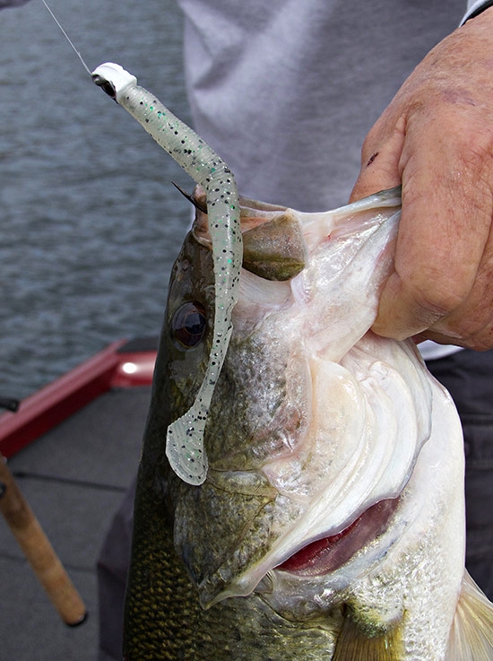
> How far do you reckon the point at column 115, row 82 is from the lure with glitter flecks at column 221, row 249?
about 5.7 centimeters
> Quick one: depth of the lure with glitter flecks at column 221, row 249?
about 36.3 centimeters
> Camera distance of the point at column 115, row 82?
about 36.1 centimeters
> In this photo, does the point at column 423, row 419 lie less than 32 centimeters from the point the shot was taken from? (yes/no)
no
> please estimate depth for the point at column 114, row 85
about 36.1 centimeters
